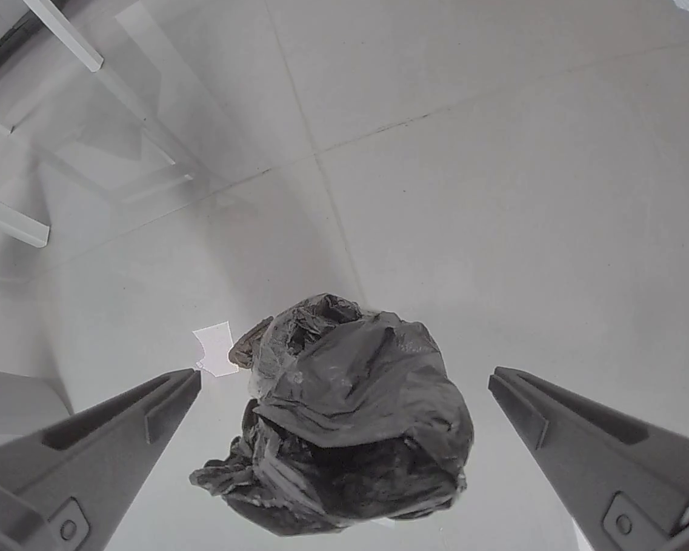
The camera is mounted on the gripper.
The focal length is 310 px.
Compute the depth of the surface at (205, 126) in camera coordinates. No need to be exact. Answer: 31 cm
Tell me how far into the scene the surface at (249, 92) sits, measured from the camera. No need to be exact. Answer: 31 cm
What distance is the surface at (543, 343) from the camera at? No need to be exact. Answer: 20 cm
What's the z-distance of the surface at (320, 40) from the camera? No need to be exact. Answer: 32 cm
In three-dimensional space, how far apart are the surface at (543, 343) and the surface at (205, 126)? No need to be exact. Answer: 39 cm
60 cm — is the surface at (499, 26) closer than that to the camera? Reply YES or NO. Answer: YES
